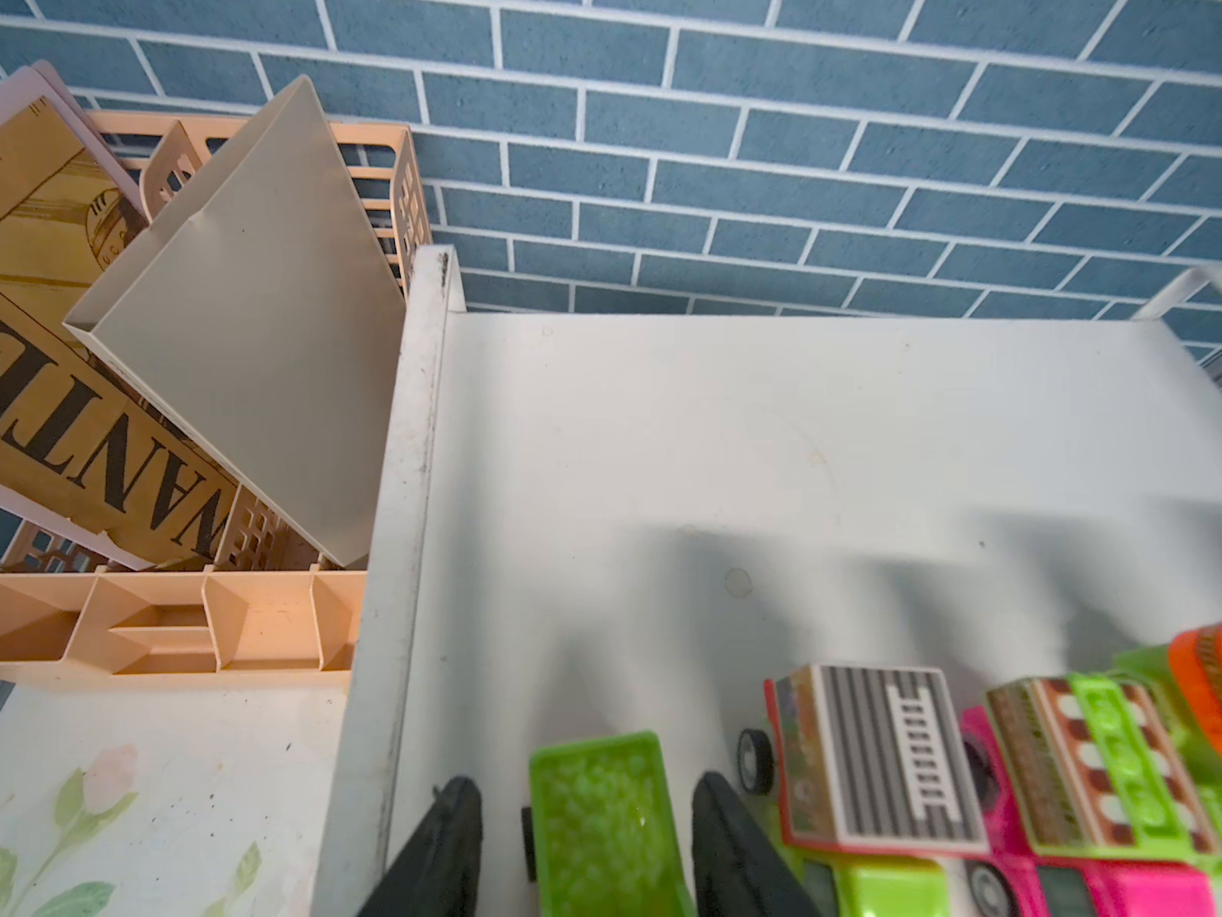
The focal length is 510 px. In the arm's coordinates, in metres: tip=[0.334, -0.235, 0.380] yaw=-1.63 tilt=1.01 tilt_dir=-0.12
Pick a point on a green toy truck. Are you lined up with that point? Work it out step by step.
Green toy truck: pixel (602, 824)
Going straight down, the gripper lands at: (585, 782)
Error right in the image ≈ 0.003 m
Error up in the image ≈ -0.006 m
Image right, in the arm's axes = (cos(yaw), sin(yaw)) = (cos(-1.63), sin(-1.63)) = (-0.059, -0.998)
Image up, in the arm's axes = (-sin(yaw), cos(yaw)) = (0.998, -0.059)
Move = error right × image right + error up × image up = 0.003 × (-0.059, -0.998) + (-0.006) × (0.998, -0.059) = (-0.006, -0.003) m
Target = tip + move = (0.334, -0.235) + (-0.006, -0.003) = (0.328, -0.238) m
Length of the move = √((-0.006)² + (-0.003)²) = 0.007 m
Lined up (within 0.02 m)? 0.007 < 0.02, so yes
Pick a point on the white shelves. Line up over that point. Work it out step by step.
White shelves: pixel (742, 438)
Going straight down, the gripper lands at: (585, 782)
Error right in the image ≈ 0.056 m
Error up in the image ≈ 0.097 m
Image right, in the arm's axes = (cos(yaw), sin(yaw)) = (cos(-1.63), sin(-1.63)) = (-0.059, -0.998)
Image up, in the arm's axes = (-sin(yaw), cos(yaw)) = (0.998, -0.059)
Move = error right × image right + error up × image up = 0.056 × (-0.059, -0.998) + 0.097 × (0.998, -0.059) = (0.094, -0.062) m
Target = tip + move = (0.334, -0.235) + (0.094, -0.062) = (0.428, -0.297) m
Length of the move = √(0.094² + (-0.062)²) = 0.113 m
Lined up before the move (within 0.02 m)? 0.113 ≥ 0.02, so no
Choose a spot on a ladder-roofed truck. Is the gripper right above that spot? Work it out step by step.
Ladder-roofed truck: pixel (873, 763)
Going straight down, the gripper lands at: (585, 782)
Error right in the image ≈ 0.051 m
Error up in the image ≈ 0.003 m
Image right, in the arm's axes = (cos(yaw), sin(yaw)) = (cos(-1.63), sin(-1.63)) = (-0.059, -0.998)
Image up, in the arm's axes = (-sin(yaw), cos(yaw)) = (0.998, -0.059)
Move = error right × image right + error up × image up = 0.051 × (-0.059, -0.998) + 0.003 × (0.998, -0.059) = (0.000, -0.051) m
Target = tip + move = (0.334, -0.235) + (0.000, -0.051) = (0.334, -0.286) m
Length of the move = √(0.000² + (-0.051)²) = 0.051 m
Lined up (within 0.02 m)? 0.051 ≥ 0.02, so no
